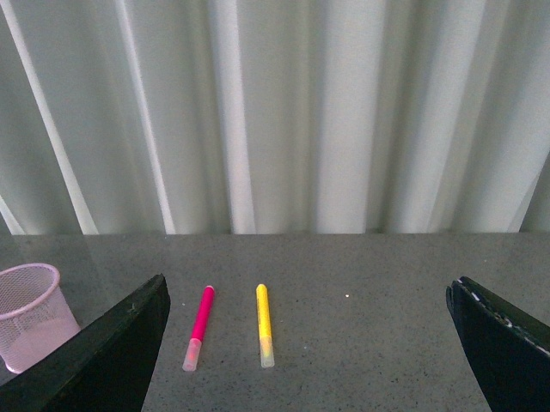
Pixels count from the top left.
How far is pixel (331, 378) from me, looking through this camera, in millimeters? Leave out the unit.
386
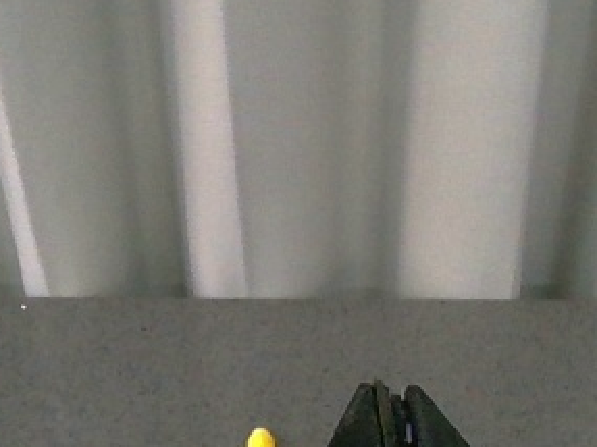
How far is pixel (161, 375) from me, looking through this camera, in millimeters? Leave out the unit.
560
